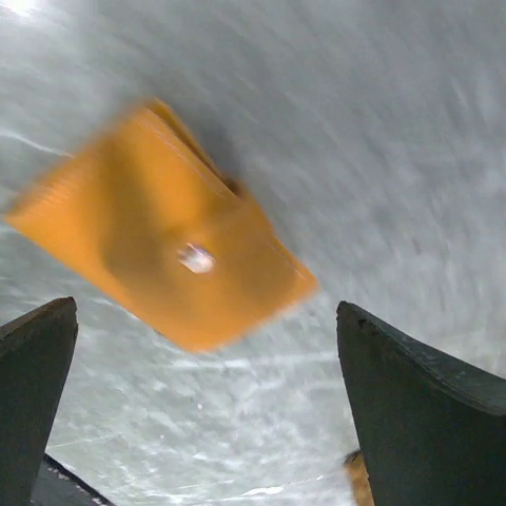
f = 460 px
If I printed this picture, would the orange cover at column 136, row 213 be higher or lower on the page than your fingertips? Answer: The orange cover at column 136, row 213 is higher in the picture.
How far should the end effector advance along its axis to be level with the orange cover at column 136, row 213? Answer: 2.7 cm more.
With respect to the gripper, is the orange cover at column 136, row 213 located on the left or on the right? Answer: That's left.
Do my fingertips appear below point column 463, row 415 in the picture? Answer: No.
